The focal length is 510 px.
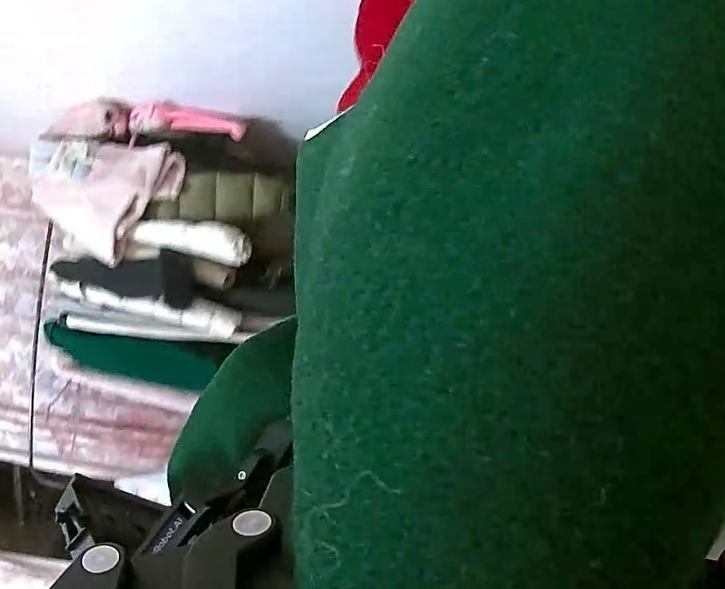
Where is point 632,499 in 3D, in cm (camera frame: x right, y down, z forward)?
(3.5, 2.8, 5.8)

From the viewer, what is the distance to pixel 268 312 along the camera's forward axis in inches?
64.84

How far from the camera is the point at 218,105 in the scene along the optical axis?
64.56 inches

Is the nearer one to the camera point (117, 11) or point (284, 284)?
point (117, 11)

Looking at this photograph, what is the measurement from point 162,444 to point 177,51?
173.2 cm

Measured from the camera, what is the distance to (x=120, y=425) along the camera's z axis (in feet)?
7.18

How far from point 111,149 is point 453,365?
1871mm

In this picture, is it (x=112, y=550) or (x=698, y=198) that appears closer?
(x=698, y=198)

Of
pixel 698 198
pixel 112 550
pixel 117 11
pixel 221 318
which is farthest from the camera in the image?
pixel 221 318

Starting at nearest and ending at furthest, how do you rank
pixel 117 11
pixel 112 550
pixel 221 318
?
pixel 112 550 < pixel 117 11 < pixel 221 318

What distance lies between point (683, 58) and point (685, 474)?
5.9cm

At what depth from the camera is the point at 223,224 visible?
1.53 metres

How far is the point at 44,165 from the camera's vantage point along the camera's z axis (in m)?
1.64

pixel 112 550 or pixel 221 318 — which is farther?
pixel 221 318

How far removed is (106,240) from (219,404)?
1471mm

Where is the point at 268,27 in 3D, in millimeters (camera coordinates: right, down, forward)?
(-265, -703, 1220)

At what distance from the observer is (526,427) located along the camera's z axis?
0.201 ft

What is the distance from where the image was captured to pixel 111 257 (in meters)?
1.51

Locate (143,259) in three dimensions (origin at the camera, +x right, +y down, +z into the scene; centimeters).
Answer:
(-70.9, -10.9, 154.7)

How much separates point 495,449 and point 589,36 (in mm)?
60

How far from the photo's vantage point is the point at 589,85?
6.2 centimetres

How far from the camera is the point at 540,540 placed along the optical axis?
59 millimetres

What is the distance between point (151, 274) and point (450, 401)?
1.62m
